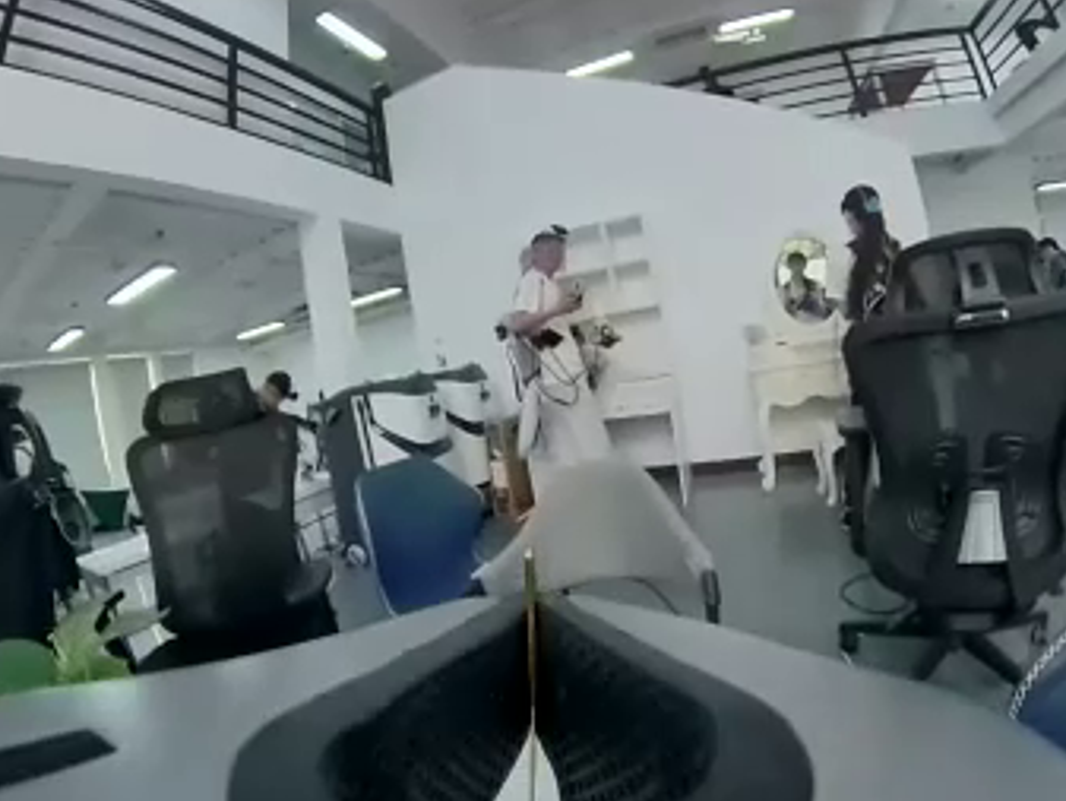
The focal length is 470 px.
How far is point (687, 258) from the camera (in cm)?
304.4
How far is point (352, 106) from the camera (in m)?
3.805
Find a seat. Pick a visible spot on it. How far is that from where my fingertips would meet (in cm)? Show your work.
Where the fingertips would meet: pixel (512, 591), depth ≈ 10.7 cm
Seat: pixel (599, 520), depth ≈ 101.4 cm
Forward = object depth - fingertip depth = 101.4 - 10.7 = 90.7 cm
Right of the fingertips ≈ 13.3 cm
Down from the fingertips ≈ 28.5 cm
Total distance = √(forward² + right² + down²) = √(90.7² + 13.3² + 28.5²) = 96.0 cm
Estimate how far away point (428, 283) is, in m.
3.865
